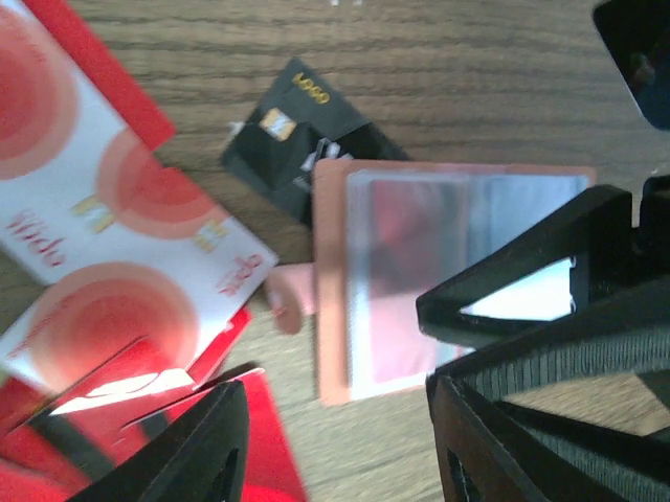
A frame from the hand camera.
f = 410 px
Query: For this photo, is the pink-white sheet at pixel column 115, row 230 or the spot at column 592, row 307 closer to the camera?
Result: The spot at column 592, row 307.
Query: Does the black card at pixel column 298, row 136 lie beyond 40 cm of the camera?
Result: No.
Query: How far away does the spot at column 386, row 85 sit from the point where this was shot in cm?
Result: 17.7 cm.
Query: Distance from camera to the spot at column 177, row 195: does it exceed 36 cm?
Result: No.
